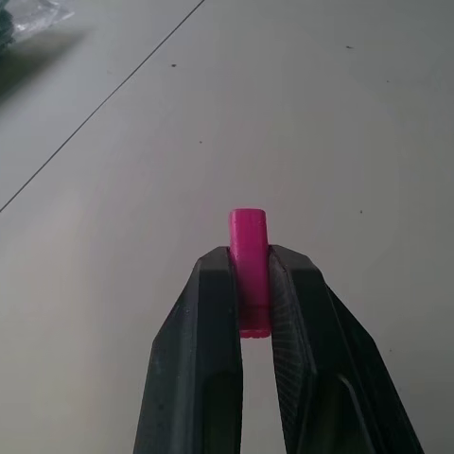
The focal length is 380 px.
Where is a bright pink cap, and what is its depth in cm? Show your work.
Location: (247, 222)
Edges: (247, 209), (252, 336)
Apparent span = √((252 - 247)² + (336 - 209)²) = 127 px
Real span ≈ 3.3 cm
Distance from the camera = focal length × real span / apparent span = 380 × 3.3 / 127 = 9.9 cm
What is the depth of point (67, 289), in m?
0.160
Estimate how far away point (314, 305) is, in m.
0.069
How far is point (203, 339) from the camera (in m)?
0.063
